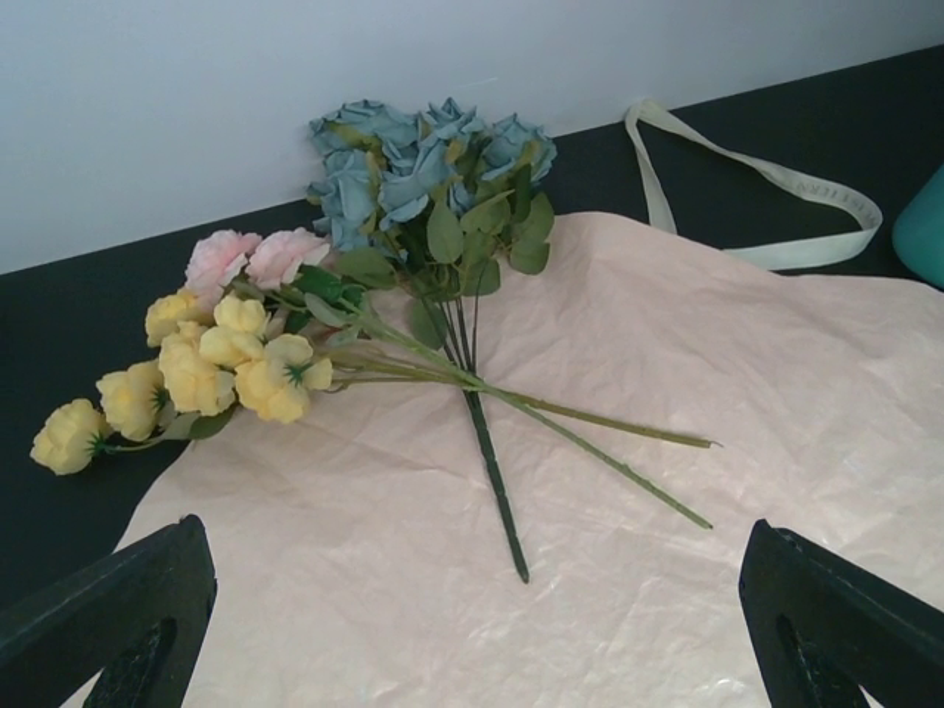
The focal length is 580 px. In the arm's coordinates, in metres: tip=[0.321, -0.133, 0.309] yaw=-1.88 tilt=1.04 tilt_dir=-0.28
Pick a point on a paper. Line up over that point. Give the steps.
Paper: at (372, 590)
Where the gripper would land: (506, 693)
Gap right in the image ≈ -0.087 m
Gap up in the image ≈ 0.057 m
Image right, in the arm's axes = (cos(yaw), sin(yaw)) = (cos(-1.88), sin(-1.88)) = (-0.304, -0.953)
Image up, in the arm's axes = (-sin(yaw), cos(yaw)) = (0.953, -0.304)
Move = gap right * image right + gap up * image up = -0.087 * (-0.304, -0.953) + 0.057 * (0.953, -0.304) = (0.081, 0.066) m
Goal = tip + move = (0.321, -0.133) + (0.081, 0.066) = (0.402, -0.067) m
Length of the move = sqrt(0.081^2 + 0.066^2) = 0.104 m
Already lined up (within 0.02 m)? 0.104 >= 0.02, so no
